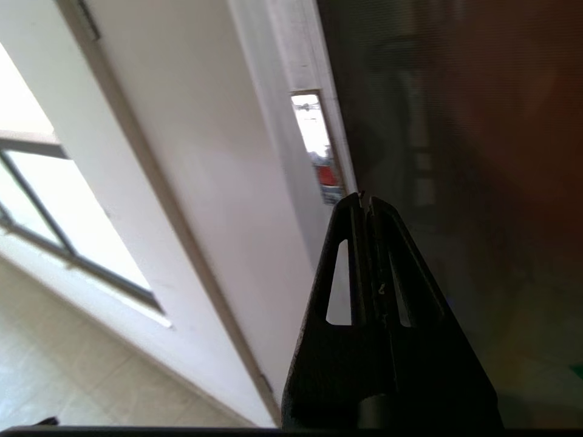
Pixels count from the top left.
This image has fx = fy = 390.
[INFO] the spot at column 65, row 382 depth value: 86.4 inches
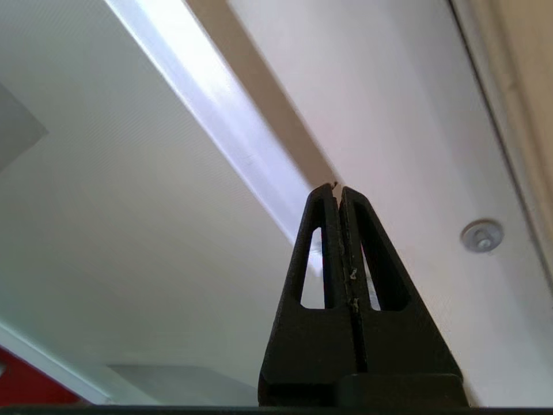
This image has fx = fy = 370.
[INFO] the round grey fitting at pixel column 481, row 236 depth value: 18.9 inches
